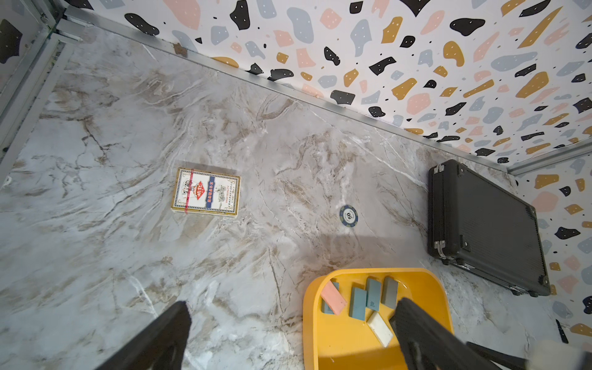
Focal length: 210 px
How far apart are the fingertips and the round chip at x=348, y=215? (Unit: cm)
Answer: About 31.6 centimeters.
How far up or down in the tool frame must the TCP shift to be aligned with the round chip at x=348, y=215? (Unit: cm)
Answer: Down by 12.5 centimeters.
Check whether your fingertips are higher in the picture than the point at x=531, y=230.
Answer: No.
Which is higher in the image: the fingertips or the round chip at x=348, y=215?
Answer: The round chip at x=348, y=215.
